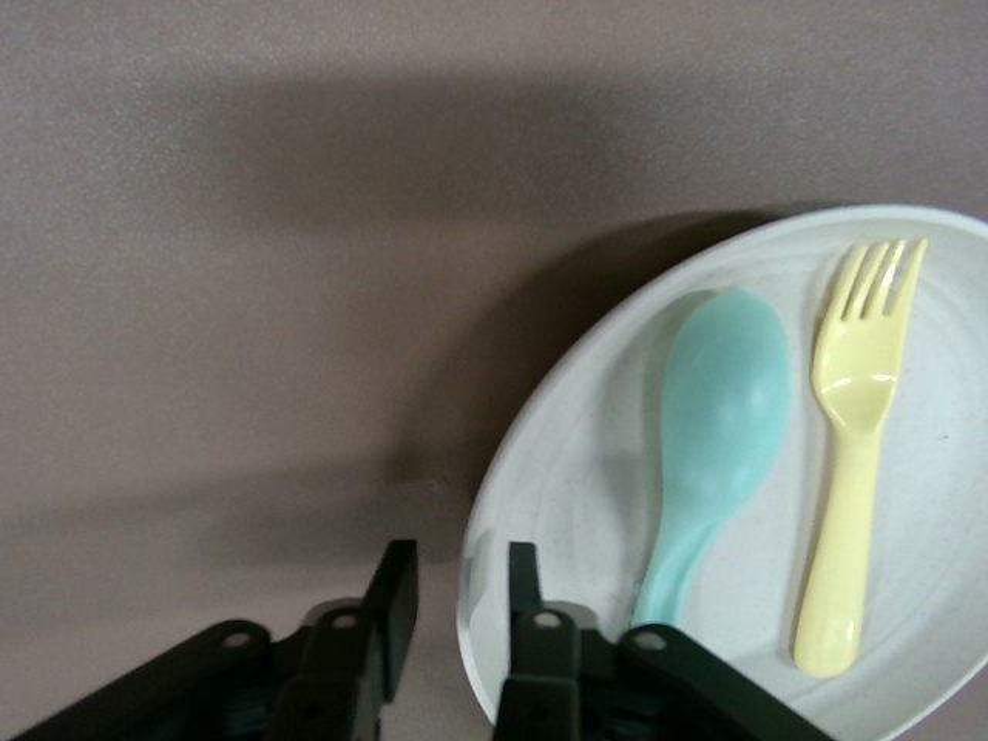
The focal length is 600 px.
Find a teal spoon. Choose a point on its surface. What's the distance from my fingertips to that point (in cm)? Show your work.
Where the fingertips would meet: pixel (461, 603), depth ≈ 16.4 cm
Teal spoon: pixel (726, 386), depth ≈ 15.5 cm
Ahead = object depth − fingertip depth = 15.5 − 16.4 = -0.9 cm
Right of the fingertips ≈ 6.9 cm
Down from the fingertips ≈ -6.0 cm
Straight-line distance = √(ahead² + right² + down²) = √((-0.9)² + 6.9² + (-6.0)²) = 9.2 cm
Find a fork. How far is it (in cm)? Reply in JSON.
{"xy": [866, 320], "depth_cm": 16.6}
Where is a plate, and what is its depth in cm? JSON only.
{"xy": [571, 487], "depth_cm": 17.0}
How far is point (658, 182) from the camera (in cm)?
14.9
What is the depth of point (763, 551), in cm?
19.2
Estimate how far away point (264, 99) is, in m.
0.125
